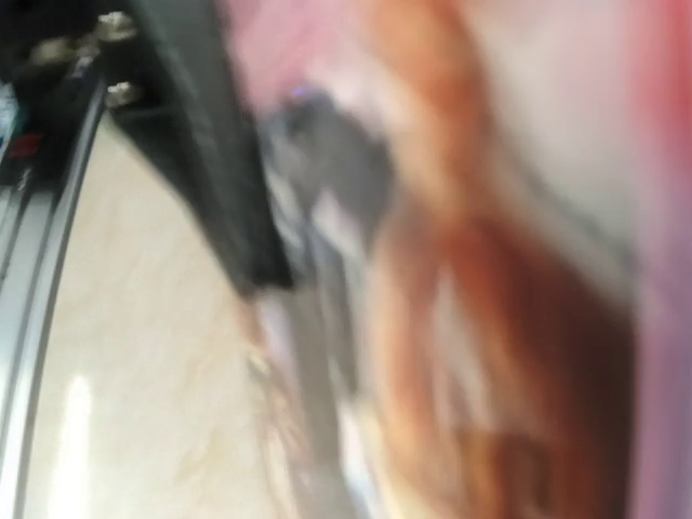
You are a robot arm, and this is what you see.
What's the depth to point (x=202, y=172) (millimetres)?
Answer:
93 millimetres.
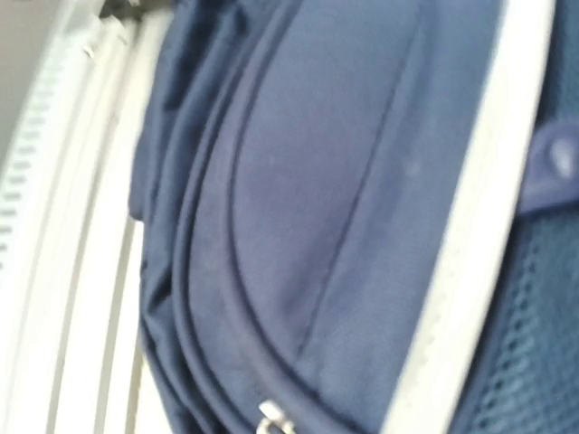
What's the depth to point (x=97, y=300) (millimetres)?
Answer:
212 millimetres.
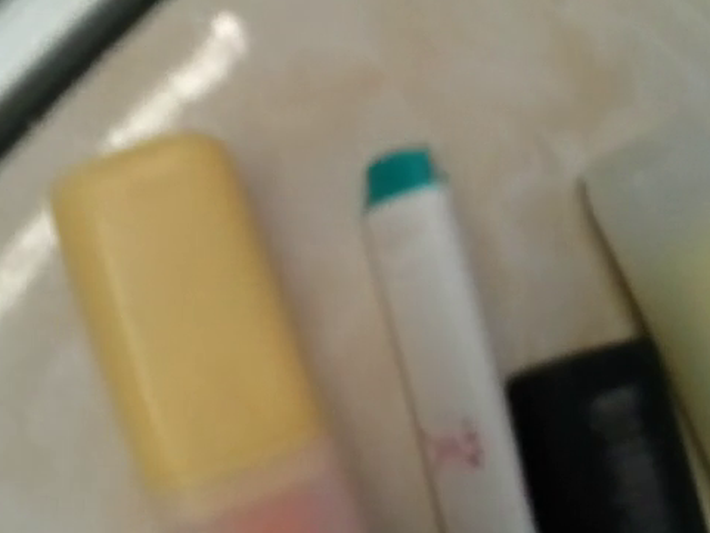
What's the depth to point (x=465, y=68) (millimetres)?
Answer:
112 millimetres.
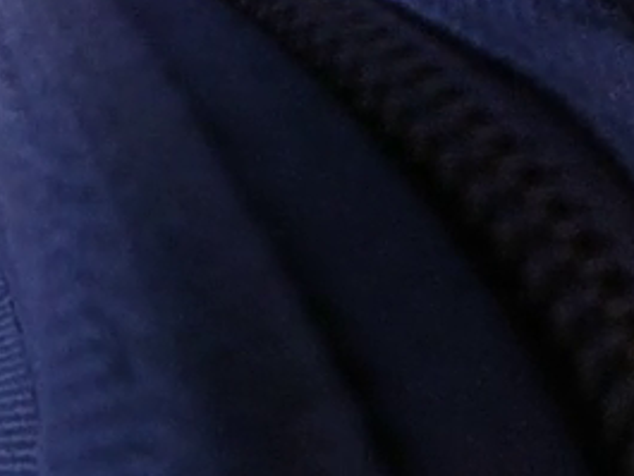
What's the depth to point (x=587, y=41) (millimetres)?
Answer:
68 millimetres.
